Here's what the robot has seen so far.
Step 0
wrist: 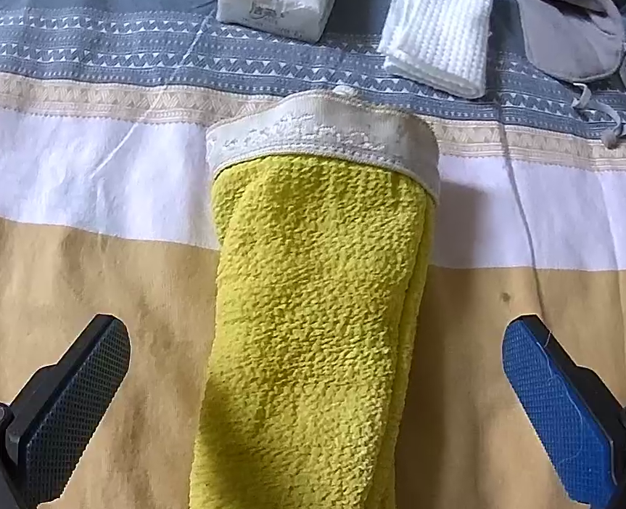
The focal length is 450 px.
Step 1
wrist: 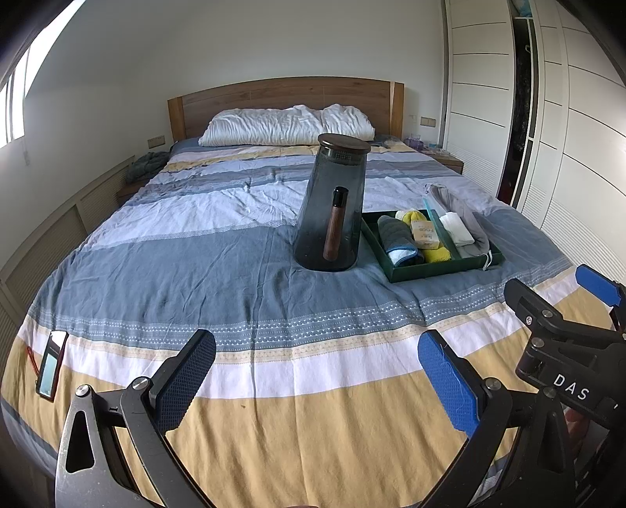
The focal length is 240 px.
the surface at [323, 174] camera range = 35.6 cm
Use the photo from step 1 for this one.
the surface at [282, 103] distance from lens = 143.4 cm
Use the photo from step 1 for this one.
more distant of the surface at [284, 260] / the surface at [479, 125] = the surface at [479, 125]
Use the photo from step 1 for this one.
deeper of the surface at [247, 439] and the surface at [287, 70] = the surface at [287, 70]
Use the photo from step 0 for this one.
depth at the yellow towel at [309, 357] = 12.3 cm
